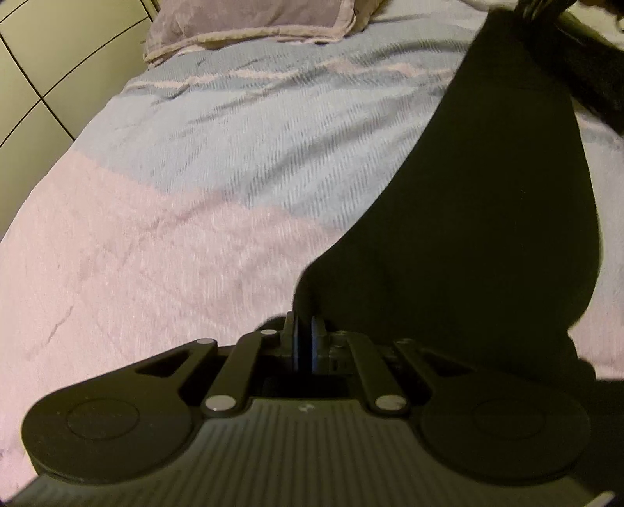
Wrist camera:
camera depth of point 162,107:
42.3cm
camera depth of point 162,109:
42.0cm
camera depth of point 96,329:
21.1cm
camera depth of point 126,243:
25.7cm
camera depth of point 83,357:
19.9cm
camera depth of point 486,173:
17.0cm
